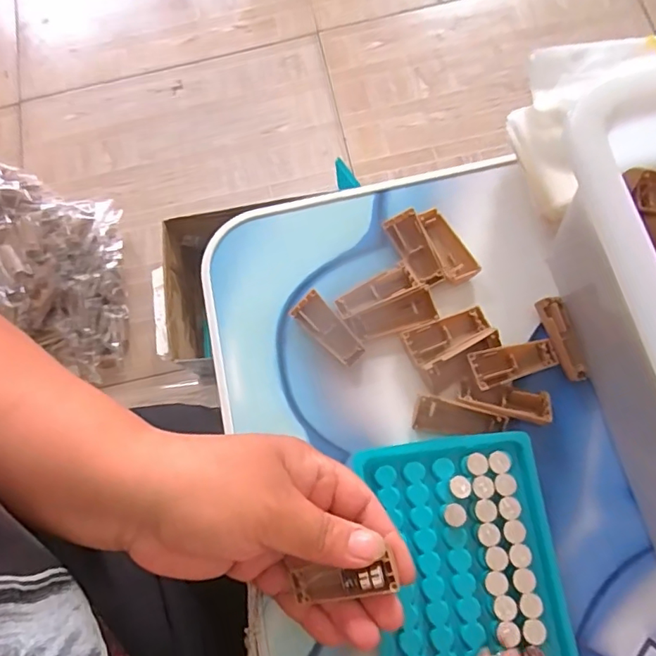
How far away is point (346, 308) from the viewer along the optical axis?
12.46 inches

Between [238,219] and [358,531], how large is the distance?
8.08 inches

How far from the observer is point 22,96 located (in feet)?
3.360

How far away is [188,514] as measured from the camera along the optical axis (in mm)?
215

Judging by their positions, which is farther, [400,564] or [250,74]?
[250,74]

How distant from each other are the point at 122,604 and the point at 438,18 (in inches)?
43.68

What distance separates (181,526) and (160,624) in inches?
4.91

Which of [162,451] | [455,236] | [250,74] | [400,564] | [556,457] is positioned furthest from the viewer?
[250,74]

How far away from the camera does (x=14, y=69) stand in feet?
3.477

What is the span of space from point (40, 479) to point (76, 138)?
940 mm

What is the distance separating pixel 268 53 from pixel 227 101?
0.134 meters

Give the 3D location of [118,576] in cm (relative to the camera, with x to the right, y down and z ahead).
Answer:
(-11.3, 13.5, 28.2)

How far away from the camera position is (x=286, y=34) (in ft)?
3.379

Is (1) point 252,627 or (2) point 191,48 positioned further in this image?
(2) point 191,48

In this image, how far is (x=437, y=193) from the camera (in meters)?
0.338

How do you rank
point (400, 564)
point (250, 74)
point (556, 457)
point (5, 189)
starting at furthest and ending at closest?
point (250, 74) > point (5, 189) > point (556, 457) > point (400, 564)

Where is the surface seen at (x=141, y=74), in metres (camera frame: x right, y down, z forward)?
(-0.364, -0.496, 1.020)

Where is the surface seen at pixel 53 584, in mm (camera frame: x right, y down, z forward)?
(-113, 106, 215)

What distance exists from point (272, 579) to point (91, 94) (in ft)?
3.418

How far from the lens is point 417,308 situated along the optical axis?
31.5 cm

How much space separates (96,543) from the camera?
233 mm

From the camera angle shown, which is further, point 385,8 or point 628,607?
point 385,8

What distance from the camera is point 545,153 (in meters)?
0.310
